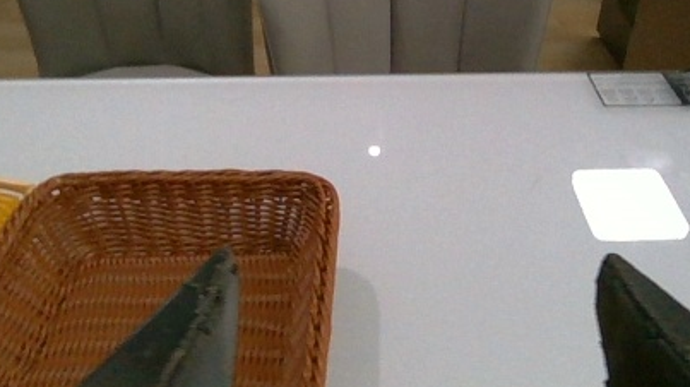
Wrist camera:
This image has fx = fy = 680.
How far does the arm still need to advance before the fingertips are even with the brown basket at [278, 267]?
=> 31.4 cm
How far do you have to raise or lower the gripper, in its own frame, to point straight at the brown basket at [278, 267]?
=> 28.6 cm down
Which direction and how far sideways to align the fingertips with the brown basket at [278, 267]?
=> 7.2 cm left
